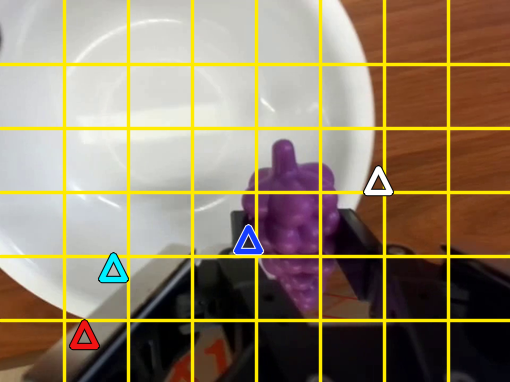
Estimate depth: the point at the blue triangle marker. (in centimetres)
14.0
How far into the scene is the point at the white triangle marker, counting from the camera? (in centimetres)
28.4
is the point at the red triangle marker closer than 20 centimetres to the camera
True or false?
true
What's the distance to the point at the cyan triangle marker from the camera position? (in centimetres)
22.5
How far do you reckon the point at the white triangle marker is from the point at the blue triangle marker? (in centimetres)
17.1
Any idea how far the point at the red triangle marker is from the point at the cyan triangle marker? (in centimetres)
14.2
